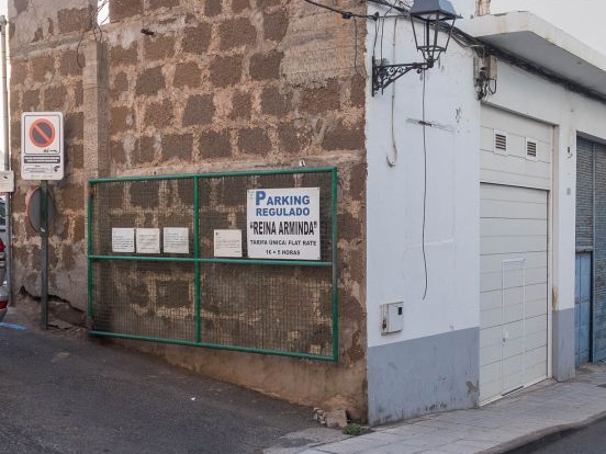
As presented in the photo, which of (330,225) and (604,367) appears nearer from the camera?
(330,225)

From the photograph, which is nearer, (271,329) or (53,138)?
(271,329)

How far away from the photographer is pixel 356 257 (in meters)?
10.9

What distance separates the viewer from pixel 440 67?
1242cm

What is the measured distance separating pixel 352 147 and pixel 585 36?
47.2 ft

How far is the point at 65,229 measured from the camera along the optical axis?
44.9ft

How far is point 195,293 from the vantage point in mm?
12030

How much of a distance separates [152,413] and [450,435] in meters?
3.34

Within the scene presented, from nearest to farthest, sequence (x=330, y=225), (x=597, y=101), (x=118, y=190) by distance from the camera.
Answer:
(x=330, y=225), (x=118, y=190), (x=597, y=101)

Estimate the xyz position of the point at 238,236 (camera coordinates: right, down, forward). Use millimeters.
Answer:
(-803, 116, 11708)

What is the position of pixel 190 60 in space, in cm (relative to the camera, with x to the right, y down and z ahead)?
(-149, -218, 1246)

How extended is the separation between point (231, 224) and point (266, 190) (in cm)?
68

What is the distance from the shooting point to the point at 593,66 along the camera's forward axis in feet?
51.4

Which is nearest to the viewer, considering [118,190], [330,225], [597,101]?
[330,225]

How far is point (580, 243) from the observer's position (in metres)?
18.7

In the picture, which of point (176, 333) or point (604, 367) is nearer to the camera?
point (176, 333)

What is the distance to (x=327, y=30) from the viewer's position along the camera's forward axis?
11.2 meters

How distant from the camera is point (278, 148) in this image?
37.9ft

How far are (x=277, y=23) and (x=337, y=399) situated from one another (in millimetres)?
4568

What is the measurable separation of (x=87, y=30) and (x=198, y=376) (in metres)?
5.32

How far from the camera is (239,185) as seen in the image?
11.8m

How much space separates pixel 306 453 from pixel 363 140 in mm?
3635

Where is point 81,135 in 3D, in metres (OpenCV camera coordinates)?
(-3.21, -1.34, 13.52)
